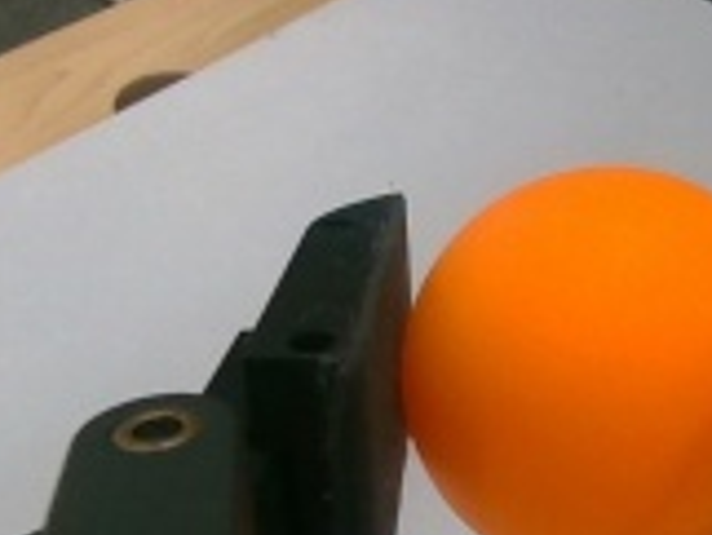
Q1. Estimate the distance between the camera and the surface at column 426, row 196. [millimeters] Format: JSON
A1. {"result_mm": 414}

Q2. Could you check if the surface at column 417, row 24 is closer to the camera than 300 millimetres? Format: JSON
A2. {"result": false}

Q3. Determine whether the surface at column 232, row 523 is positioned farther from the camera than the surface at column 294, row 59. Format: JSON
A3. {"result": false}

